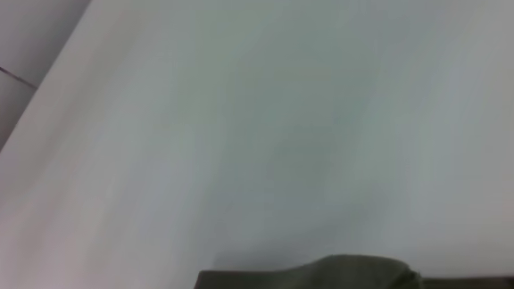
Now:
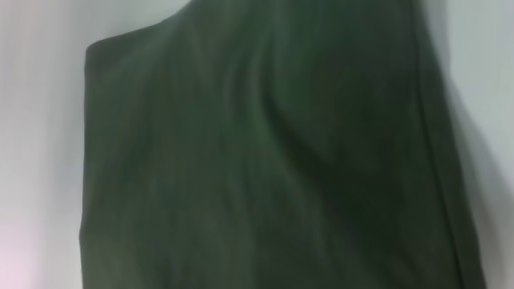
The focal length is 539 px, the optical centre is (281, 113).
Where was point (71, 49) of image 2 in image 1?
[176, 241]
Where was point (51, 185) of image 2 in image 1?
out of view
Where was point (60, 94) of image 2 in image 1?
[147, 288]
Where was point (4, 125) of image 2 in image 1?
out of view
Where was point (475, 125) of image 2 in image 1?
out of view
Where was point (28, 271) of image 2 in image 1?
out of view
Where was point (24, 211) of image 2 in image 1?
out of view
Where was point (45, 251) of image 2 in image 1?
out of view
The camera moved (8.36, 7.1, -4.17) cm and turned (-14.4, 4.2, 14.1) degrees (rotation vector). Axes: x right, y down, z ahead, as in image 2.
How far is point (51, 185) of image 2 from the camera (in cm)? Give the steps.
Same point in image 1: out of view, so can't triangulate
Depth ~ 47.6 cm
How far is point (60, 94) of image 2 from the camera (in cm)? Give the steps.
Same point in image 1: (147, 288)
Lens distortion: small
Without the rotation = (147, 288) rotated by (14.4, -4.2, -14.1) degrees = (142, 180)
Shift in y = 180 - 94 = 86 px
Pixels from centre = 180 - 113 = 67 px
Depth = (focal length * move down - pixels from centre * move ahead) / shift = (539 * 7.1 - 67 * (-4.17)) / 86 = (3826.9 - (-279.39)) / 86 = 4106.29 / 86 = 47.7 cm
